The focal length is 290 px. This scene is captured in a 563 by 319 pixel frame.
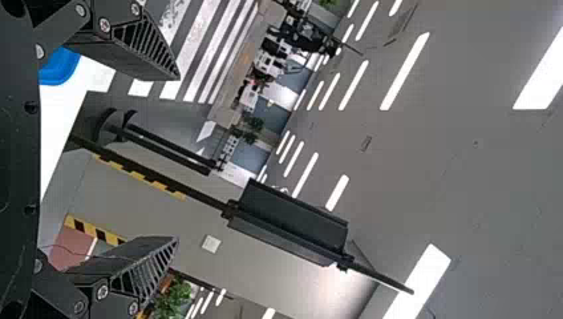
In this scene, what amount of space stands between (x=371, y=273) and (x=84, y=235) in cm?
247.9

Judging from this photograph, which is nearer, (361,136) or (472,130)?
(472,130)

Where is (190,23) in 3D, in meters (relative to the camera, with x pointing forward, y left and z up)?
(2.883, 0.922, 1.365)

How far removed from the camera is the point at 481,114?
2.416 meters

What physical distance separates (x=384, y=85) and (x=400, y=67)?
1.297ft

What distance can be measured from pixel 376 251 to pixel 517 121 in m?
1.645

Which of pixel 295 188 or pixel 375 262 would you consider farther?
pixel 295 188

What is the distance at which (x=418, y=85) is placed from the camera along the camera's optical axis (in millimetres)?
3733

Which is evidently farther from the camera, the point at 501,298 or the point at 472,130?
the point at 472,130

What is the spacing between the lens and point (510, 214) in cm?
175.3

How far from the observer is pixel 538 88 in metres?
2.003

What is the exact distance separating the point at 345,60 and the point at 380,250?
22.531 ft

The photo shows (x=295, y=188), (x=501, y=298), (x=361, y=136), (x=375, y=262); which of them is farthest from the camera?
(x=295, y=188)

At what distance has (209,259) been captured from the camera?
8.006 feet

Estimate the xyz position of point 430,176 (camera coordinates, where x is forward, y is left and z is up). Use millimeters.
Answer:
(2657, -1383, -165)

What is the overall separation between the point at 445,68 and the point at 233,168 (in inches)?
377.26

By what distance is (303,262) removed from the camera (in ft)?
8.274

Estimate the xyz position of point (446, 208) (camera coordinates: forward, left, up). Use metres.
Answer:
(2.284, -1.318, -0.397)

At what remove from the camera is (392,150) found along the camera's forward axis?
3554 millimetres

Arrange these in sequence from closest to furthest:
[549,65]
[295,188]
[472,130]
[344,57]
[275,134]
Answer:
[549,65] → [472,130] → [295,188] → [344,57] → [275,134]

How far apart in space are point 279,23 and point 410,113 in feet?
13.803

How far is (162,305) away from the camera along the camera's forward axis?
7.451 meters

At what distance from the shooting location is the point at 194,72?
386.4 centimetres
